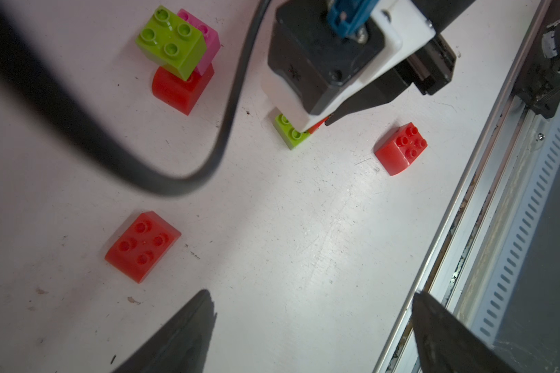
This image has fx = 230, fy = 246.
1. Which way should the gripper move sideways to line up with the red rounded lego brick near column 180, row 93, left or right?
left
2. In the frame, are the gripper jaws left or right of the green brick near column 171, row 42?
right
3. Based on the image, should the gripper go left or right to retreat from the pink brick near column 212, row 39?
right
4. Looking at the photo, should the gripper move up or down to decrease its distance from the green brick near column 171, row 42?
up
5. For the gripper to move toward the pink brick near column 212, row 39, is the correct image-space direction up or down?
up
